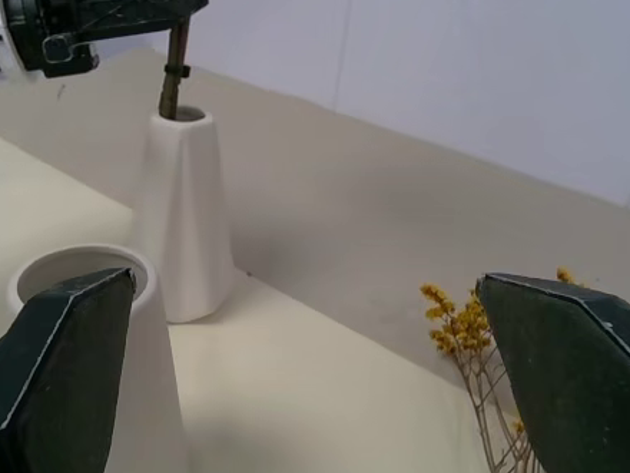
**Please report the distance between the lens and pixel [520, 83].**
0.660 metres.

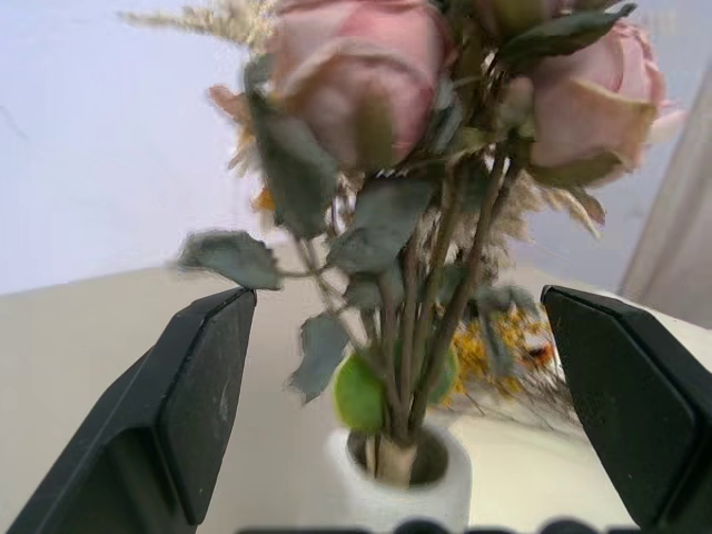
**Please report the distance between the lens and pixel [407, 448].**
0.129 metres.

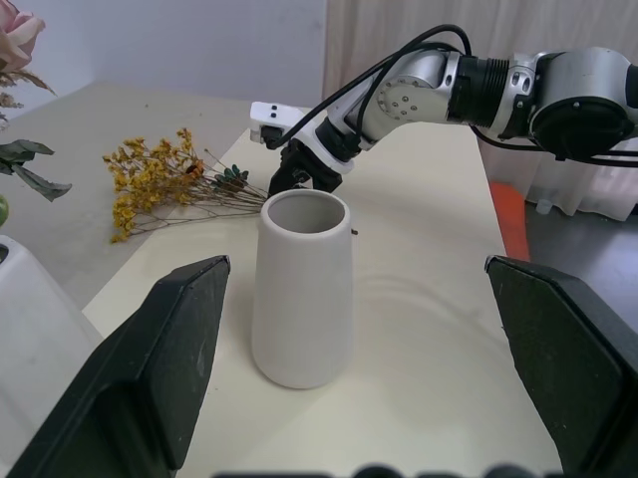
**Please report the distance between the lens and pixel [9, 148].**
0.208 metres.

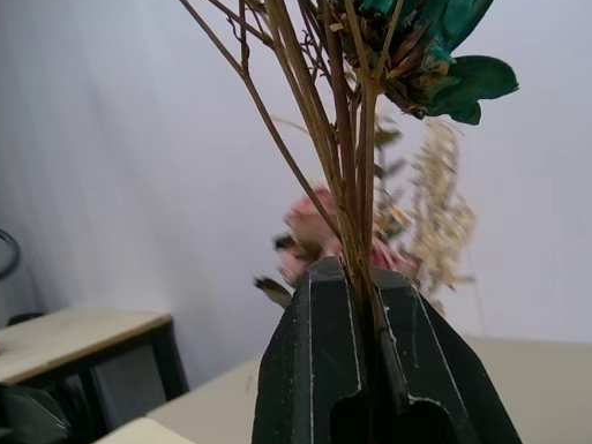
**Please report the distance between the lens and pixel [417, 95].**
0.102 metres.

